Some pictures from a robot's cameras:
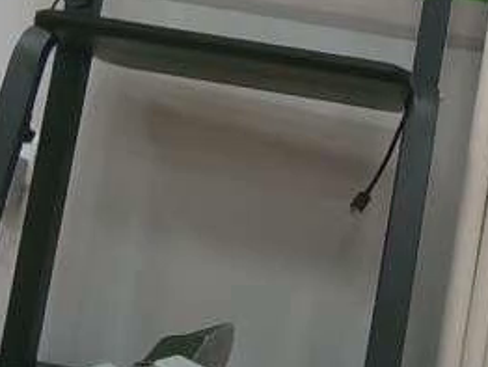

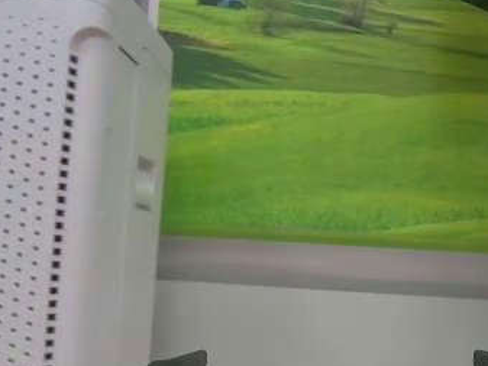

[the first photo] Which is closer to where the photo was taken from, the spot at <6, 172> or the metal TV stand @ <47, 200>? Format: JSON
{"estimate": "spot at <6, 172>"}
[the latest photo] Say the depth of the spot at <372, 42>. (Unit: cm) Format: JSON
{"estimate_cm": 108.1}
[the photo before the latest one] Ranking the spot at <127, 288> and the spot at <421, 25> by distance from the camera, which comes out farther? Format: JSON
{"estimate": "spot at <127, 288>"}
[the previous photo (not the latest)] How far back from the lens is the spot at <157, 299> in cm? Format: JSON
{"estimate_cm": 122.8}
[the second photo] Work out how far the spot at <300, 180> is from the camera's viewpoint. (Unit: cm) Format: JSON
{"estimate_cm": 107.3}
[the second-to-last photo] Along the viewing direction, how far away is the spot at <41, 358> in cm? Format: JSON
{"estimate_cm": 125.4}
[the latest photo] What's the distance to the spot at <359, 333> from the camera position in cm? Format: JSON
{"estimate_cm": 102.4}
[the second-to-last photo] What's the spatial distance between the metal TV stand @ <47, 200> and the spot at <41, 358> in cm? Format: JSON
{"estimate_cm": 29.3}
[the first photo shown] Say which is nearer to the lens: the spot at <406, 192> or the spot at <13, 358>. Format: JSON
{"estimate": "spot at <406, 192>"}
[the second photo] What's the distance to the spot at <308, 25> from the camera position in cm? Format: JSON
{"estimate_cm": 110.5}
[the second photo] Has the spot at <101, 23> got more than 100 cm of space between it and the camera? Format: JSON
{"estimate": false}
